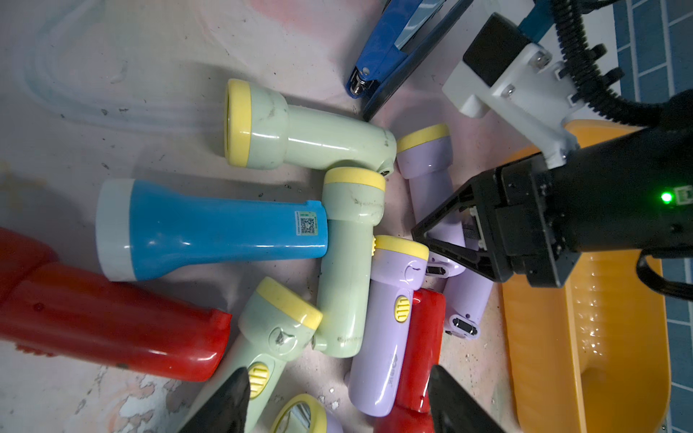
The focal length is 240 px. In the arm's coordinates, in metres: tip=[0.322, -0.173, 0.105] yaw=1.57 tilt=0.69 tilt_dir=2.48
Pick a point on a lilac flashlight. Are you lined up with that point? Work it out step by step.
Lilac flashlight: at (398, 268)
Going straight down, the gripper lands at: (300, 330)
Gap right in the image ≈ 0.074 m
Gap up in the image ≈ 0.030 m
Image right, in the arm's axes = (cos(yaw), sin(yaw)) = (cos(1.57), sin(1.57)) = (0.001, 1.000)
Image up, in the arm's axes = (-sin(yaw), cos(yaw)) = (-1.000, 0.001)
Move = gap right * image right + gap up * image up = 0.074 * (0.001, 1.000) + 0.030 * (-1.000, 0.001) = (-0.030, 0.074) m
New position = tip + move = (0.322, -0.173) + (-0.030, 0.074) = (0.292, -0.099) m
Length of the move = sqrt((-0.030)^2 + 0.074^2) = 0.080 m
Lined up (within 0.02 m)? 0.080 >= 0.02, so no
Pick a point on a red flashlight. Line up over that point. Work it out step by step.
Red flashlight: at (68, 313)
Going straight down, the gripper lands at: (300, 330)
Gap right in the image ≈ -0.102 m
Gap up in the image ≈ 0.019 m
Image right, in the arm's axes = (cos(yaw), sin(yaw)) = (cos(1.57), sin(1.57)) = (0.001, 1.000)
Image up, in the arm's axes = (-sin(yaw), cos(yaw)) = (-1.000, 0.001)
Move = gap right * image right + gap up * image up = -0.102 * (0.001, 1.000) + 0.019 * (-1.000, 0.001) = (-0.019, -0.102) m
New position = tip + move = (0.322, -0.173) + (-0.019, -0.102) = (0.303, -0.275) m
Length of the move = sqrt((-0.019)^2 + (-0.102)^2) = 0.104 m
Already lined up (within 0.02 m)? 0.104 >= 0.02, so no
